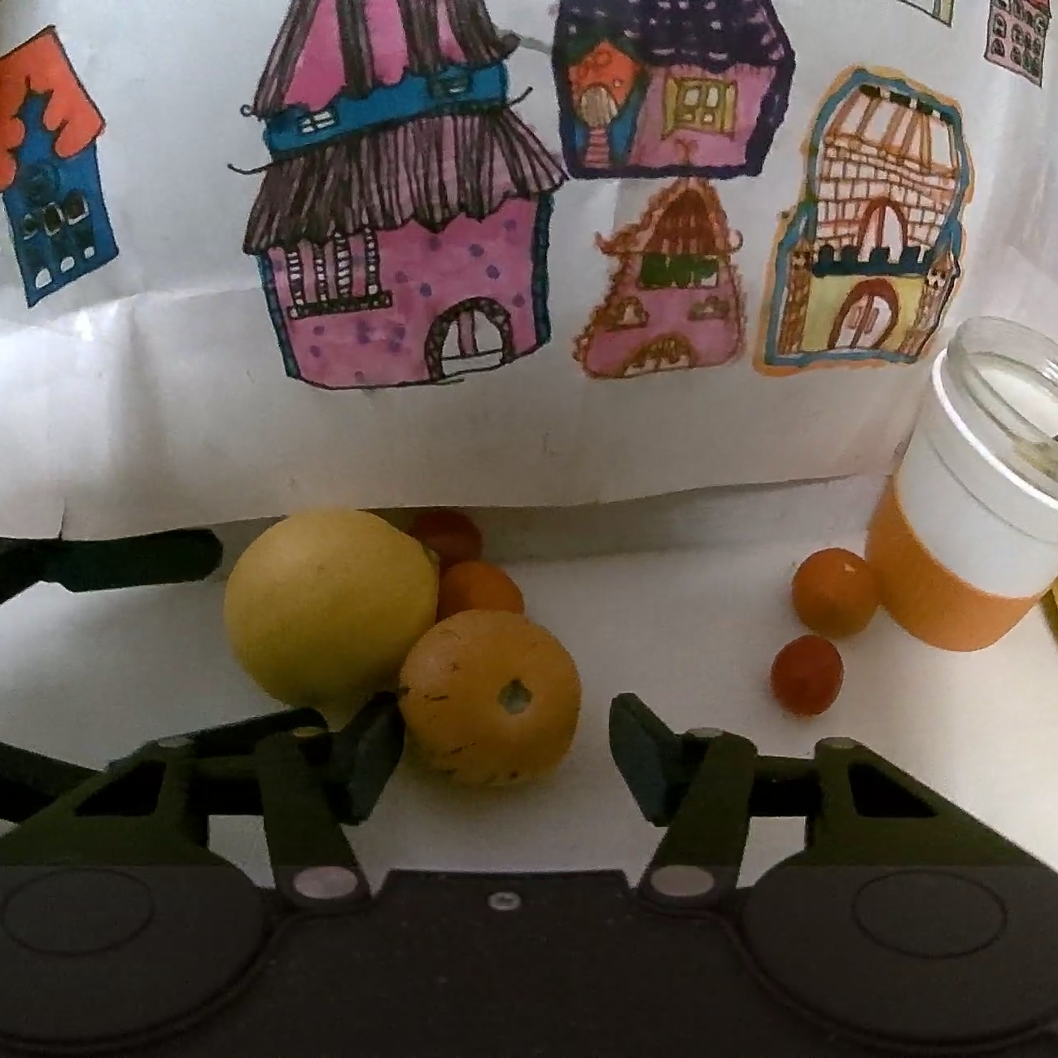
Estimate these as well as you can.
Reading this photo left to right like a line of text, which comes first, the orange at (490, 700) or the yellow lemon? -> the yellow lemon
If the orange at (490, 700) rolls and bumps the yellow lemon, does the yellow lemon get pushed left or right as the camera sees it? -> left
